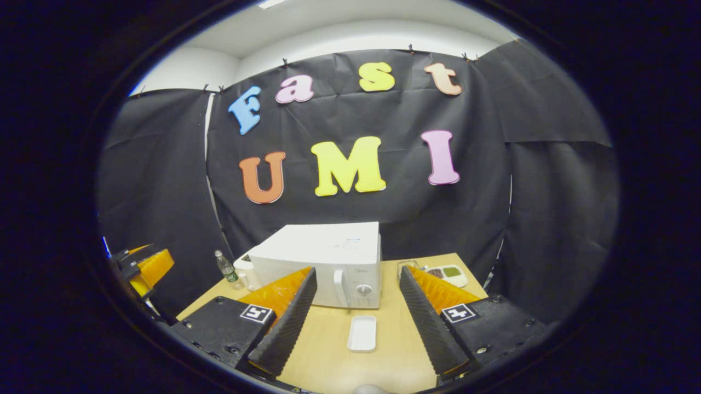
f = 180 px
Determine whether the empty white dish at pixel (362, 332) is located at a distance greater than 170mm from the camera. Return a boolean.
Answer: True
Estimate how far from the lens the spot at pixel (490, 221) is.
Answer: Approximately 758mm.
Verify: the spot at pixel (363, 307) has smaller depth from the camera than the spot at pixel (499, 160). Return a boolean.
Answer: True
